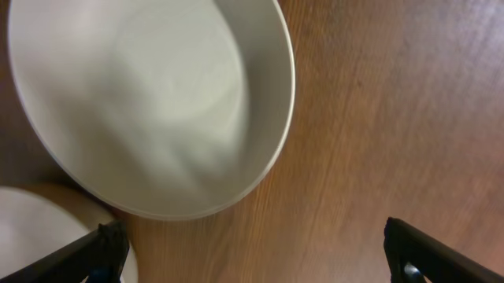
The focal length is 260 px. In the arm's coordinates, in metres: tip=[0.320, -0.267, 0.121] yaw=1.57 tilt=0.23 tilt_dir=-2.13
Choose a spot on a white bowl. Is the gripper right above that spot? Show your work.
White bowl: at (154, 79)
Where the gripper would land: (279, 137)
Error right in the picture ≈ -0.108 m
Error up in the picture ≈ 0.046 m
Picture right, in the arm's axes = (cos(yaw), sin(yaw)) = (cos(1.57), sin(1.57)) = (0.001, 1.000)
Picture up, in the arm's axes = (-sin(yaw), cos(yaw)) = (-1.000, 0.001)
Move = error right · picture right + error up · picture up = -0.108 · (0.001, 1.000) + 0.046 · (-1.000, 0.001) = (-0.046, -0.108) m
Goal = tip + move = (0.320, -0.267) + (-0.046, -0.108) = (0.274, -0.375) m
Distance to move = √((-0.046)² + (-0.108)²) = 0.117 m
Lined up (within 0.02 m)? 0.117 ≥ 0.02, so no
